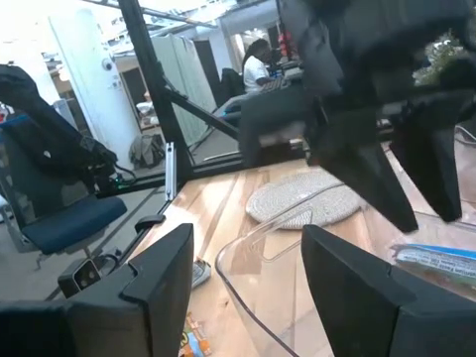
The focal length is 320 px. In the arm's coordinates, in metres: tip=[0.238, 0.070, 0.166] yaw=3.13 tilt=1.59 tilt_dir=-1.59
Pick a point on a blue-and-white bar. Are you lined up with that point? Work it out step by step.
Blue-and-white bar: at (473, 263)
Spot straight below the gripper: below the image
Gap right in the image ≈ 0.182 m
Gap up in the image ≈ 0.144 m
Image right, in the arm's axes = (cos(yaw), sin(yaw)) = (cos(3.13), sin(3.13)) = (-1.000, 0.012)
Image up, in the arm's axes = (-sin(yaw), cos(yaw)) = (-0.012, -1.000)
Move = gap right × image right + gap up × image up = 0.182 × (-1.000, 0.012) + 0.144 × (-0.012, -1.000) = (-0.184, -0.142) m
New position = tip + move = (0.238, 0.070) + (-0.184, -0.142) = (0.054, -0.072) m
Length of the move = √((-0.184)² + (-0.142)²) = 0.232 m
Lined up (within 0.02 m)? 0.232 ≥ 0.02, so no
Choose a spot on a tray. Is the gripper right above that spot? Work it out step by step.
Tray: at (241, 288)
Spot straight below the gripper: below the image
Gap right in the image ≈ -0.031 m
Gap up in the image ≈ 0.225 m
Image right, in the arm's axes = (cos(yaw), sin(yaw)) = (cos(3.13), sin(3.13)) = (-1.000, 0.012)
Image up, in the arm's axes = (-sin(yaw), cos(yaw)) = (-0.012, -1.000)
Move = gap right × image right + gap up × image up = -0.031 × (-1.000, 0.012) + 0.225 × (-0.012, -1.000) = (0.028, -0.225) m
New position = tip + move = (0.238, 0.070) + (0.028, -0.225) = (0.266, -0.155) m
Length of the move = √(0.028² + (-0.225)²) = 0.227 m
Lined up (within 0.02 m)? 0.227 ≥ 0.02, so no
